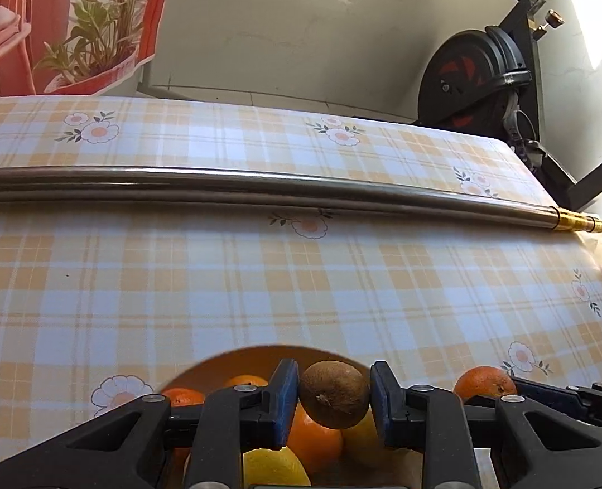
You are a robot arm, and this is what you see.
[request] Find the distance between point 267,96 and the camera. Use centimetres.
[reply] approximately 146.6 centimeters
[request] Work out how far the kiwi at 335,392 is from the camera's viewpoint. Use centimetres.
[reply] approximately 12.6 centimeters
[request] is the camera less than 20 centimeters away from point 340,184
Write 1 for yes and 0 for no.
[reply] 0
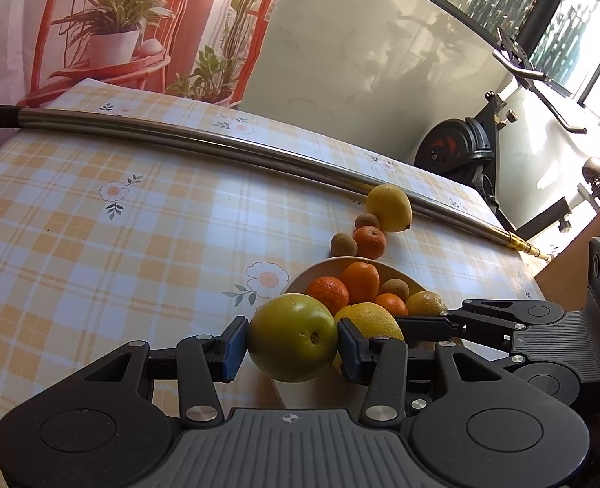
[request] Find the distance between the exercise bike at 471,147 and the camera. Use centimetres.
[reply] approximately 113.3 centimeters
[request] Work out how far the green apple at 292,336 is from the camera's viewpoint. Use centimetres.
[reply] approximately 12.6 centimeters
[request] is the camera less than 20 centimeters away from point 145,127
Write 1 for yes and 0 for no.
[reply] 0
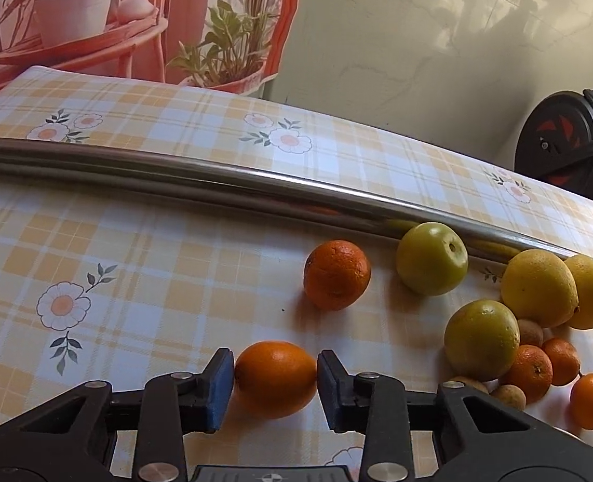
[request] Find the distance between point 518,201 and the camera. Use centimetres.
[reply] approximately 38.4 centimeters
[request] Work out how far the metal pole at 186,177 is from the camera's viewpoint. Use centimetres.
[reply] approximately 24.2 centimeters
[request] is the camera less than 29 centimeters away from the orange at 274,377
Write 1 for yes and 0 for no.
[reply] 1
